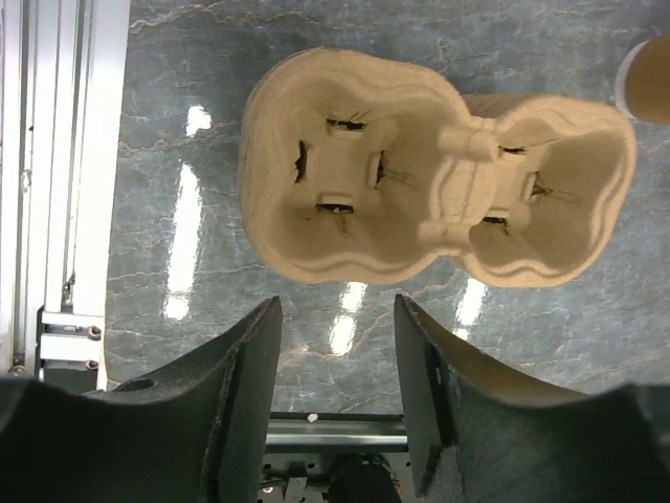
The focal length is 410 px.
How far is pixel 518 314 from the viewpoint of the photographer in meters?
0.39

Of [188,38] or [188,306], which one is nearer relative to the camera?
[188,38]

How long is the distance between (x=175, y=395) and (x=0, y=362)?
1.091 ft

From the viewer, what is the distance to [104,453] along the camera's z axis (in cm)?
4.3

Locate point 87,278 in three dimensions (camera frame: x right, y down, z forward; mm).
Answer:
(-180, 18, 289)

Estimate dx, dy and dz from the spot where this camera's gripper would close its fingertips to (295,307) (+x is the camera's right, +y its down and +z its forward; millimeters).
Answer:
(-34, 25, 179)

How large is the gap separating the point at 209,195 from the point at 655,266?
0.44 metres

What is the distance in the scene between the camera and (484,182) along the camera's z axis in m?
0.21

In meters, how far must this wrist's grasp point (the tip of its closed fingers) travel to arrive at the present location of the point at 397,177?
0.10

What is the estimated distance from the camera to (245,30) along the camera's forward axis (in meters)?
0.26

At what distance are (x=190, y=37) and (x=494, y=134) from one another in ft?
0.62

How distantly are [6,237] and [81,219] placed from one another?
0.200 ft

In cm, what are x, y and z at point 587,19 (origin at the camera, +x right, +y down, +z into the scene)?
(19.0, -18.0, 31.2)

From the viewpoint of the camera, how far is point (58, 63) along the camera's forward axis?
9.89 inches

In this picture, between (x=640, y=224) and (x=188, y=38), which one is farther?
(x=640, y=224)

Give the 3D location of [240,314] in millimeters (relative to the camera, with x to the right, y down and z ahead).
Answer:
(-78, 48, 319)

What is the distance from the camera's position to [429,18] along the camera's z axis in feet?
0.93

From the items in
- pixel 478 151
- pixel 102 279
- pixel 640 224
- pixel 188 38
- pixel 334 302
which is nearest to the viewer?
pixel 478 151

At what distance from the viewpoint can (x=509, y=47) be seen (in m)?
0.30

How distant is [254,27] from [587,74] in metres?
0.26

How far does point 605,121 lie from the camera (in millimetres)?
214

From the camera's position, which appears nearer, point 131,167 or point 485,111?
point 485,111

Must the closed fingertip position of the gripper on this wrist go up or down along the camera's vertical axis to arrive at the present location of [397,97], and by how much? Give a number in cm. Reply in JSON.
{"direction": "up", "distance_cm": 8.7}

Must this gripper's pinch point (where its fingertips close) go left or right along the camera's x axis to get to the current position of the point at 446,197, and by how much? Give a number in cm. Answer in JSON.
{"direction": "right", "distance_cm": 5.4}

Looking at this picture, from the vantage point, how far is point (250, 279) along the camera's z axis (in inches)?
12.23

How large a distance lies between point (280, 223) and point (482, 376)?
0.453 feet

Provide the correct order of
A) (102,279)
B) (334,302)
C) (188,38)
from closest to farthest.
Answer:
(188,38)
(102,279)
(334,302)
